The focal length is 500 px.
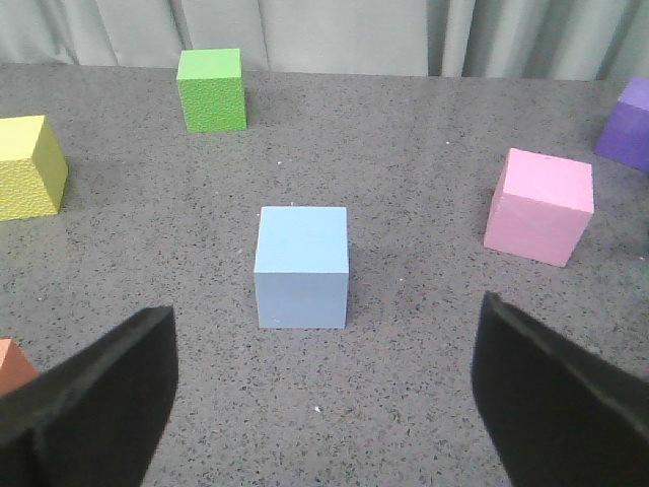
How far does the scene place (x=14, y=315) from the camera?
13.85 inches

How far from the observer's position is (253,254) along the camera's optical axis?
39.7 centimetres

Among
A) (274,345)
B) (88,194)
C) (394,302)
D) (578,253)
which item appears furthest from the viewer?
(88,194)

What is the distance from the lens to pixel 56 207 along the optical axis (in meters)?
0.423

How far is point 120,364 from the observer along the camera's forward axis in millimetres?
82

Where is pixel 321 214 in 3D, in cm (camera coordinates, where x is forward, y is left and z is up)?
(34.3, 0.2, 0.4)

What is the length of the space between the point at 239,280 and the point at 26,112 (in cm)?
34.2

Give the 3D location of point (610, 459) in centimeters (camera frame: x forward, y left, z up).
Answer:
(6.8, -3.9, -3.3)

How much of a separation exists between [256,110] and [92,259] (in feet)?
0.801

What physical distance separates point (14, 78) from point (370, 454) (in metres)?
0.578

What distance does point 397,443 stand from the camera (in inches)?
11.49

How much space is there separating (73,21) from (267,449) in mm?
538

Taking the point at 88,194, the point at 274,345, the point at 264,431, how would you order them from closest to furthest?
the point at 264,431, the point at 274,345, the point at 88,194

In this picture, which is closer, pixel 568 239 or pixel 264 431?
pixel 264 431

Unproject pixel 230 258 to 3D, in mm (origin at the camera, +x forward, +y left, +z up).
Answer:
(393, 75, -29)

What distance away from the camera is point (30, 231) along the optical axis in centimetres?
41.0

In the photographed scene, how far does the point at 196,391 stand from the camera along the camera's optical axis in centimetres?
31.4

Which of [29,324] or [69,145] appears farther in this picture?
[69,145]

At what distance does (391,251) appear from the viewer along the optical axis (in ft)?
1.315

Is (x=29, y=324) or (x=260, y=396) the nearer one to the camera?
(x=260, y=396)

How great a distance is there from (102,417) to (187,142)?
453 mm

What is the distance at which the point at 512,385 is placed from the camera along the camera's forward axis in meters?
0.093

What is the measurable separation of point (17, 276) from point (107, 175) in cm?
12.5
